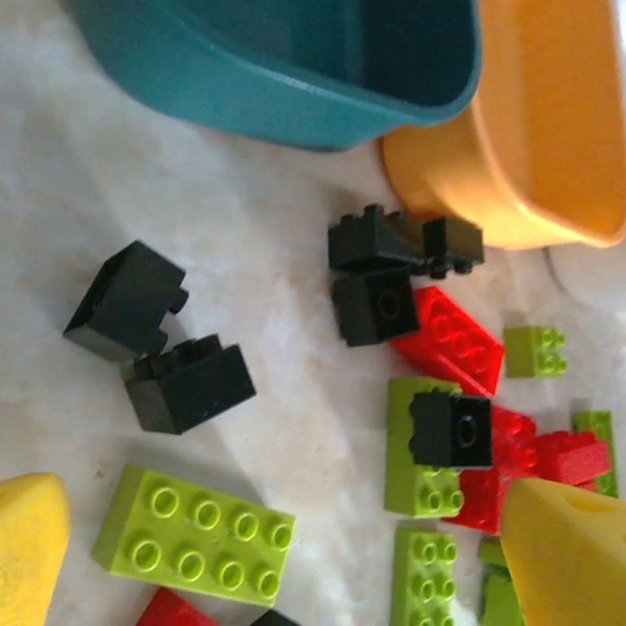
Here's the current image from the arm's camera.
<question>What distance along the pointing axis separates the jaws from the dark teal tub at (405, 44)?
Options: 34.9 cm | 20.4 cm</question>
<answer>20.4 cm</answer>
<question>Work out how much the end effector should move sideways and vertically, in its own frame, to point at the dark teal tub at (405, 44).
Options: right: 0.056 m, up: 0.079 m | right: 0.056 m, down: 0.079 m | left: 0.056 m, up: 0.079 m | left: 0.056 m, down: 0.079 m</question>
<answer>right: 0.056 m, up: 0.079 m</answer>
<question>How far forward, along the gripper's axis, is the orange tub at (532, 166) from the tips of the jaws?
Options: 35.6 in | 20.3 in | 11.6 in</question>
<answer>11.6 in</answer>
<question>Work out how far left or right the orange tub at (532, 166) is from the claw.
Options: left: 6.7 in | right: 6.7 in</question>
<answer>right: 6.7 in</answer>
